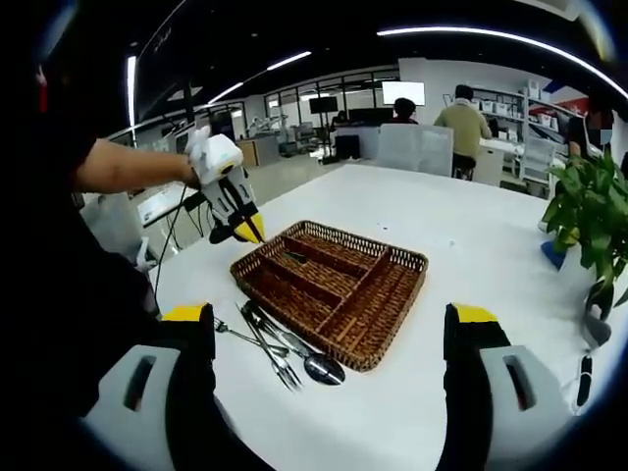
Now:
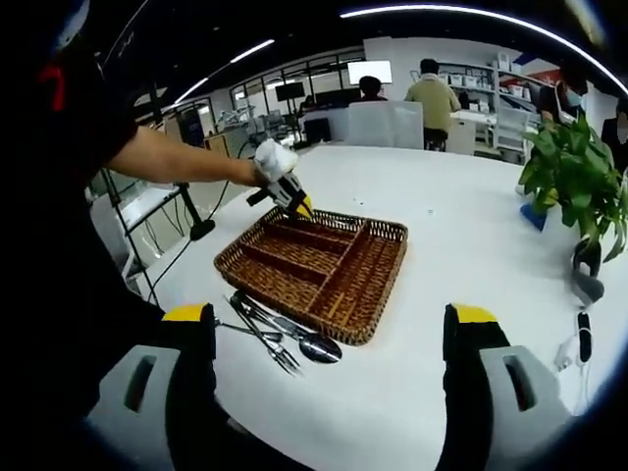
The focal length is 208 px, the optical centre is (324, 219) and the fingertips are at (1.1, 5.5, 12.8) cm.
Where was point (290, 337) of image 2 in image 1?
[296, 354]
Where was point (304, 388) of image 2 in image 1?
[304, 405]
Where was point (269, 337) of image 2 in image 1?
[275, 350]
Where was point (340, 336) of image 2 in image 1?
[347, 360]
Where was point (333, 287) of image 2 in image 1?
[346, 310]
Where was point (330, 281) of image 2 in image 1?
[344, 304]
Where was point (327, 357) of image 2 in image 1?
[330, 379]
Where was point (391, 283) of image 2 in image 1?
[404, 313]
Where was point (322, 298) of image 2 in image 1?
[334, 321]
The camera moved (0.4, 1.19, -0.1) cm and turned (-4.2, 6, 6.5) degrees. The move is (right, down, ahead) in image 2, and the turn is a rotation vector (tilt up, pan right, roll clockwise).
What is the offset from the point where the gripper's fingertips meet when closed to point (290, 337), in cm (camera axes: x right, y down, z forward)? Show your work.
Match in image 1: (296, 354)
Lens distortion: too large to triangulate
Depth ≈ 29.7 cm
Right of the camera ≈ -5.6 cm
Down from the camera ≈ 19.4 cm
From the fingertips = (right, down, depth) − fingertips = (-5.6, 19.4, 29.7) − (1.1, 5.5, 12.8) = (-6.7, 13.9, 16.9) cm
Between the fingers? no
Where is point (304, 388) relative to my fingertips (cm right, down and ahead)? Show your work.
Match in image 1: (304, 405)
Lens distortion: too large to triangulate
Depth ≈ 21.4 cm
Right of the camera ≈ -2.8 cm
Down from the camera ≈ 23.3 cm
From the fingertips = (right, down, depth) − fingertips = (-2.8, 23.3, 21.4) − (1.1, 5.5, 12.8) = (-3.9, 17.8, 8.6) cm
Between the fingers? no
